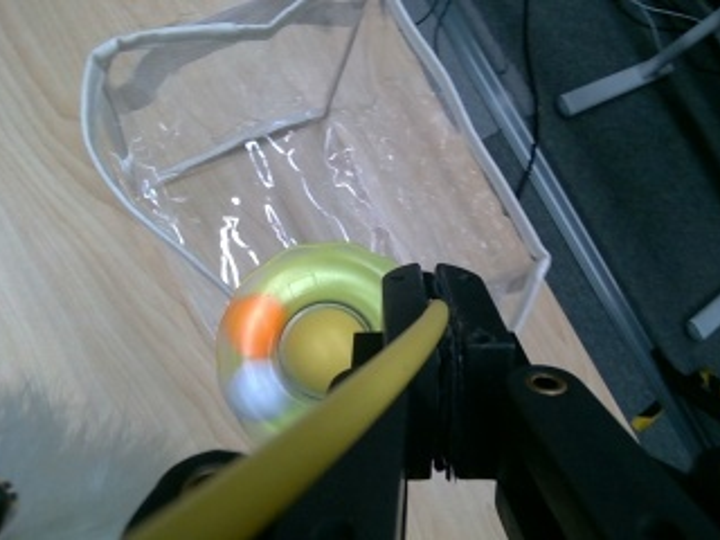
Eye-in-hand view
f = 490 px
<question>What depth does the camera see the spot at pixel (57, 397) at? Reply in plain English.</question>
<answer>Depth: 0.40 meters.</answer>
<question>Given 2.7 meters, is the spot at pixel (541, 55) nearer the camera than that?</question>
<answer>Yep</answer>
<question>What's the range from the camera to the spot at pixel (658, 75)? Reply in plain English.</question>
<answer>I'd estimate 1.58 meters.</answer>
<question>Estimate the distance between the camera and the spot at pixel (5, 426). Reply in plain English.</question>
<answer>Approximately 0.39 meters.</answer>
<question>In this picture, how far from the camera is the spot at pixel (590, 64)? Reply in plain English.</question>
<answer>It's 1.54 meters away.</answer>
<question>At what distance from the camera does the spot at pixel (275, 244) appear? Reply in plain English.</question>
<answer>The spot at pixel (275, 244) sits about 0.47 meters away.</answer>
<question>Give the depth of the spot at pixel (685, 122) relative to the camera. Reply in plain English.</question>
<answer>Estimated at 1.61 meters.</answer>
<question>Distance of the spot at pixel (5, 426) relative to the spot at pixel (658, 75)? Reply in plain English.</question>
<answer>It's about 1.91 meters.</answer>
